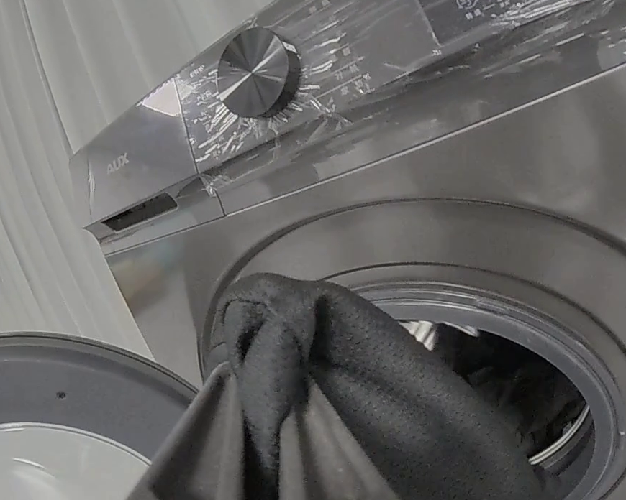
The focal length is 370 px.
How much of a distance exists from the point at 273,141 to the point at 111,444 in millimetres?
339

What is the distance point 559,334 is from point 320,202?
0.186 meters

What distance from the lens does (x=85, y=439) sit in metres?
0.321

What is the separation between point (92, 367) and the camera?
324 millimetres

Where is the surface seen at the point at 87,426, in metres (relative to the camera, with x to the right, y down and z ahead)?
(-0.214, 0.188, 0.323)

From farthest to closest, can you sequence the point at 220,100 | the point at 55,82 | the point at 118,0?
1. the point at 55,82
2. the point at 118,0
3. the point at 220,100

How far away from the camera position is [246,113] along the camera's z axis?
0.765 ft

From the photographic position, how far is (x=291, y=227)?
0.279 m

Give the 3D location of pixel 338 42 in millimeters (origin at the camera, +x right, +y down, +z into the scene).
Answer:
(19, -124, 202)

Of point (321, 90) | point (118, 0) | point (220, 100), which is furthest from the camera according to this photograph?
point (118, 0)

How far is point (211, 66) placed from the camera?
0.249m

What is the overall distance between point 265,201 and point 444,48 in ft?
0.528

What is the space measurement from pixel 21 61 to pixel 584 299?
154.7 centimetres

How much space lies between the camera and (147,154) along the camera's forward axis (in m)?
0.303

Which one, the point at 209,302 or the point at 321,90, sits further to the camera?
the point at 209,302

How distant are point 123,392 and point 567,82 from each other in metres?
0.427

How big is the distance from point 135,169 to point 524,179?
31.1 cm

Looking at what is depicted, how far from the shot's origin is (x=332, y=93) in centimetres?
21.2

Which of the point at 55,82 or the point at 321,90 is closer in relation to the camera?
the point at 321,90

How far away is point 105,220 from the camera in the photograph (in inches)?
14.48

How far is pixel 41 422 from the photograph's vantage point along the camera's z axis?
304mm

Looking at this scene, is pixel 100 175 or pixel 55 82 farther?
pixel 55 82

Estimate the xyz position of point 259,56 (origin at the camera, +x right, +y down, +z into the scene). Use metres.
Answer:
(-0.032, -0.124, 0.217)
